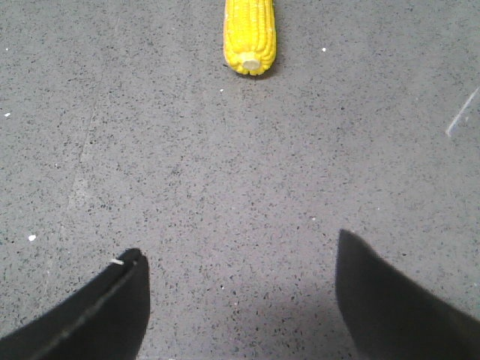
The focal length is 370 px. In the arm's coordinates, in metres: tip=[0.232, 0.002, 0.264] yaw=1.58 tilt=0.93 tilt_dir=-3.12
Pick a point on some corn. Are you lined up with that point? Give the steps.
Corn: pixel (249, 24)
Going straight down, the gripper lands at: (252, 346)
Gap right in the image ≈ 0.006 m
Gap up in the image ≈ 0.270 m
Image right, in the arm's axes = (cos(yaw), sin(yaw)) = (cos(1.58), sin(1.58)) = (-0.009, 1.000)
Image up, in the arm's axes = (-sin(yaw), cos(yaw)) = (-1.000, -0.009)
Move = gap right · image right + gap up · image up = 0.006 · (-0.009, 1.000) + 0.270 · (-1.000, -0.009) = (-0.270, 0.004) m
New position = tip + move = (0.232, 0.002) + (-0.270, 0.004) = (-0.038, 0.006) m
Length of the move = √((-0.270)² + 0.004²) = 0.270 m
Lined up (within 0.02 m)? 0.270 ≥ 0.02, so no
